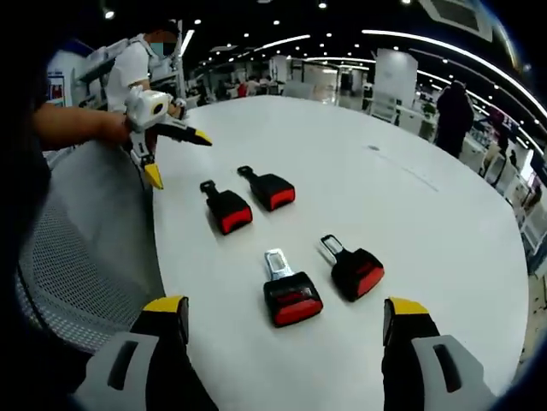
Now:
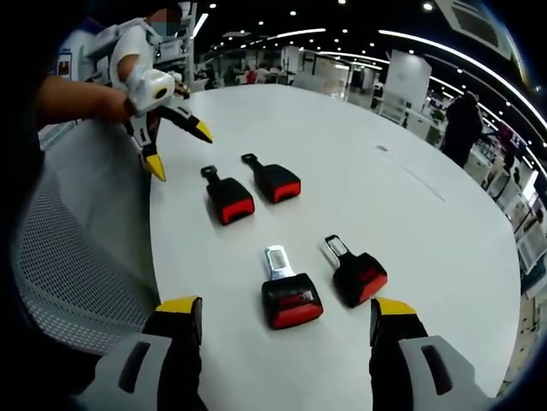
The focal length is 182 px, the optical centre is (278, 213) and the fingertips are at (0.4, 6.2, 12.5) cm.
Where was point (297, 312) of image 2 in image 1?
[298, 309]
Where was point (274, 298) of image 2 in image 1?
[275, 297]
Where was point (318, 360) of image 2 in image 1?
[322, 353]
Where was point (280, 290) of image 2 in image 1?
[280, 289]
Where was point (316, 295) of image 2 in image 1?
[315, 292]
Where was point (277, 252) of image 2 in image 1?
[276, 254]
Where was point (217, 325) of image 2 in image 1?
[223, 326]
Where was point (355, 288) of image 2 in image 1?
[352, 283]
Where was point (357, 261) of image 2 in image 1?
[353, 257]
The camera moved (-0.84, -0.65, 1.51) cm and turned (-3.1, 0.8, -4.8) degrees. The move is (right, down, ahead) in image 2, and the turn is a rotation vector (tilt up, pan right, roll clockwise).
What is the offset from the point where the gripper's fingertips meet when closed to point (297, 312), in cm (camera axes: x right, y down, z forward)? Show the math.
Same point in image 1: (298, 309)
Lens distortion: too large to triangulate
Depth by eye ~ 14.9 cm
Right of the camera ~ 1.7 cm
Down from the camera ~ 9.2 cm
From the fingertips = (right, down, depth) - fingertips = (1.7, 9.2, 14.9) - (0.4, 6.2, 12.5) = (1.3, 3.0, 2.4) cm
Is that point where the fingertips would close? no
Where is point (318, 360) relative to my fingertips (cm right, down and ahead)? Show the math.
Same point in image 1: (322, 353)
Lens distortion: too large to triangulate
Depth by eye ~ 13.2 cm
Right of the camera ~ 3.9 cm
Down from the camera ~ 14.4 cm
From the fingertips = (right, down, depth) - fingertips = (3.9, 14.4, 13.2) - (0.4, 6.2, 12.5) = (3.5, 8.2, 0.7) cm
Is that point where the fingertips would close? no
